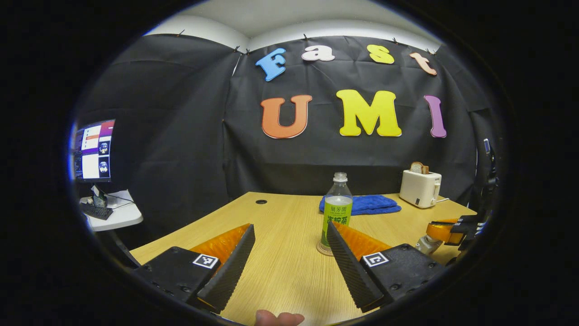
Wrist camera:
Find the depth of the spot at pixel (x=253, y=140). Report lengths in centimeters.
Estimated at 81.3 cm.
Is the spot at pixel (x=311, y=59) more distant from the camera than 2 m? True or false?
false
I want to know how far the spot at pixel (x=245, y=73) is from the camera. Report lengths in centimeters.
About 85.8 cm.
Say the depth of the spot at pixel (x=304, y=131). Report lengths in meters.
Depth: 0.744 m.
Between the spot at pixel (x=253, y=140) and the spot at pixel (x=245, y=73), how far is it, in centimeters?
Roughly 65.4 cm in a straight line.
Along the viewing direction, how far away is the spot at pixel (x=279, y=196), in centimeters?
That's 74.2 cm.
